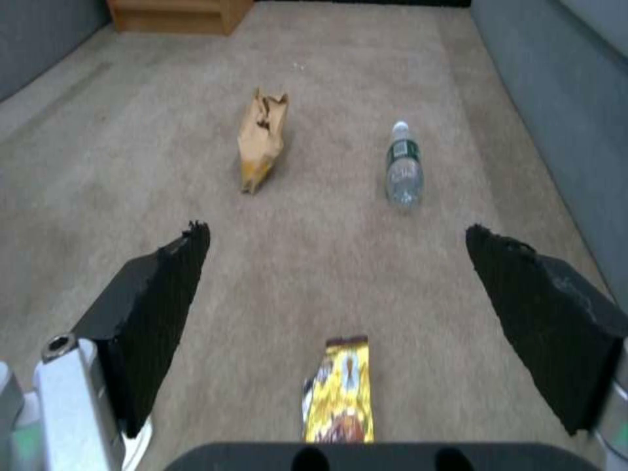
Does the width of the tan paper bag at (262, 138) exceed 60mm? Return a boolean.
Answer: true
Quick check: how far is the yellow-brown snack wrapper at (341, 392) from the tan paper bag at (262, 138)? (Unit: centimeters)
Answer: 36.5
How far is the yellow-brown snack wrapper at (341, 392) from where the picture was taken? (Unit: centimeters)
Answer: 33.0
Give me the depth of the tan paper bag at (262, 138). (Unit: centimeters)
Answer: 56.3
